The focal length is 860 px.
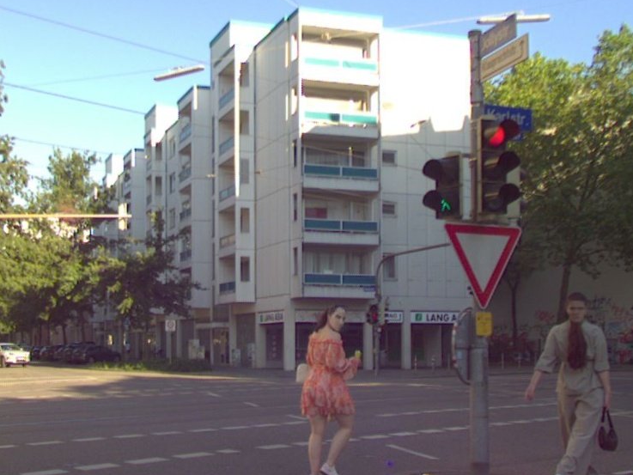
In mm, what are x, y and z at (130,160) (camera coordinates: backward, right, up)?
(-75846, -16750, 6798)

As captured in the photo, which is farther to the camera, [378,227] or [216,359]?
[216,359]

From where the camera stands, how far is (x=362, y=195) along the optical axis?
46617 mm

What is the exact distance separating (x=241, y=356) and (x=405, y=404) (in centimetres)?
3178

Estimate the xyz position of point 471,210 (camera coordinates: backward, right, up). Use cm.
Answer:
(-5046, 848, 137)

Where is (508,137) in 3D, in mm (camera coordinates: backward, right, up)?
(-55663, 11391, 5761)

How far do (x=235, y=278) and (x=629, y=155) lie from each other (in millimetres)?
22777

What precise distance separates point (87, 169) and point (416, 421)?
60802 mm

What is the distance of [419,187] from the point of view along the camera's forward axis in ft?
162

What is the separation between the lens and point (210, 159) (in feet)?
189

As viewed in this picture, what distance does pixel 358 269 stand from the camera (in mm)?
47568

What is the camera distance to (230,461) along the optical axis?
9.98 metres

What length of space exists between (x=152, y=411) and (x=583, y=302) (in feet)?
40.9

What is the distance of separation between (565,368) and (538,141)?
156 ft

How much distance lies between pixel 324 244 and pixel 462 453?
33.5 m

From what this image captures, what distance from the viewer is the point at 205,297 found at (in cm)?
5661

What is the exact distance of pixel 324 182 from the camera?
45.2m

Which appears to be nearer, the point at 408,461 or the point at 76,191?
the point at 408,461

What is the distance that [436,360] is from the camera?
48083 millimetres

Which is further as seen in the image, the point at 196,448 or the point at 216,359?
the point at 216,359

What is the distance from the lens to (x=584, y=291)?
26.1 ft

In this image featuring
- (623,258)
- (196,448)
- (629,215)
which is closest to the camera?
(196,448)

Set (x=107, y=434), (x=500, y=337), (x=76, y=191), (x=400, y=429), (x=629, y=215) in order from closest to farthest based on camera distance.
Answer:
1. (x=107, y=434)
2. (x=400, y=429)
3. (x=629, y=215)
4. (x=500, y=337)
5. (x=76, y=191)
